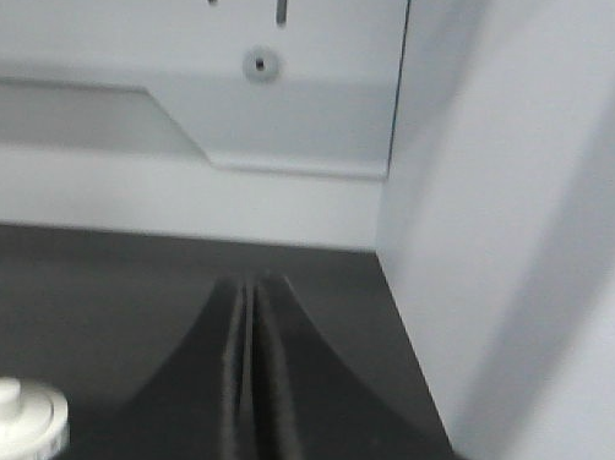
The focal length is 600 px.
Please report the distance between the fingertips and the lid. Roughly is fine. It measures 34 centimetres.
